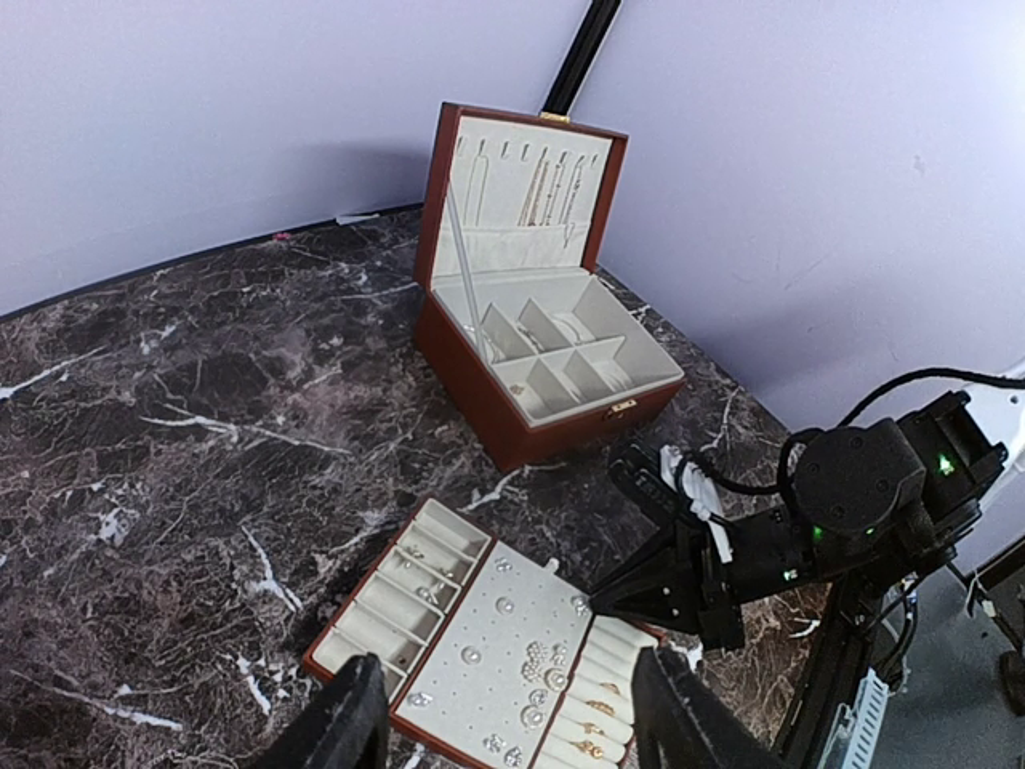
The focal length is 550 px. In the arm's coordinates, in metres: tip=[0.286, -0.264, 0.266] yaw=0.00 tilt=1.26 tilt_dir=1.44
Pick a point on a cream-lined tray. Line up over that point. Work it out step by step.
Cream-lined tray: pixel (503, 672)
Going straight down, the gripper lands: below the image
Gap right in the image ≈ 0.089 m
Gap up in the image ≈ 0.078 m
Image right, in the arm's axes = (cos(yaw), sin(yaw)) = (cos(0.00), sin(0.00)) = (1.000, 0.000)
Image up, in the arm's axes = (-sin(yaw), cos(yaw)) = (0.000, 1.000)
Move = gap right × image right + gap up × image up = 0.089 × (1.000, 0.000) + 0.078 × (0.000, 1.000) = (0.089, 0.078) m
New position = tip + move = (0.286, -0.264) + (0.089, 0.078) = (0.375, -0.186) m
Distance to move = √(0.089² + 0.078²) = 0.118 m
Lined up already (within 0.02 m)? 0.118 ≥ 0.02, so no
